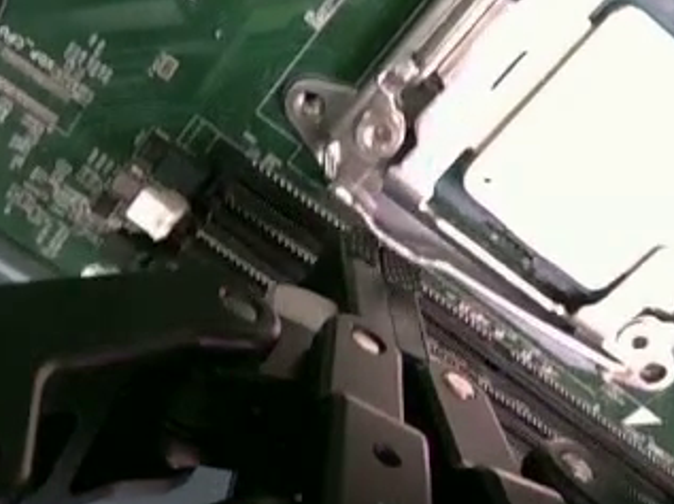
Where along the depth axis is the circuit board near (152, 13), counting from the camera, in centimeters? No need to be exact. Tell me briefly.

Relative to the camera, the circuit board near (152, 13) sits at a depth of 15cm.

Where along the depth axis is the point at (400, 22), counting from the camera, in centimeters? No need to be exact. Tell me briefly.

Relative to the camera, the point at (400, 22) sits at a depth of 15cm.

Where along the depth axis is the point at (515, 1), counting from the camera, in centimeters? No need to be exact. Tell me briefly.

Relative to the camera, the point at (515, 1) sits at a depth of 14cm.

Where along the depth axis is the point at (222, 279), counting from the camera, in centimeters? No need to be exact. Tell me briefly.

Relative to the camera, the point at (222, 279) sits at a depth of 12cm.

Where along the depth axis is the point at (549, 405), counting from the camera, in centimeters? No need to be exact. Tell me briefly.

Relative to the camera, the point at (549, 405) sits at a depth of 19cm.

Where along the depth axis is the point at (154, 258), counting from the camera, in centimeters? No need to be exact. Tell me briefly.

Relative to the camera, the point at (154, 258) sits at a depth of 16cm.

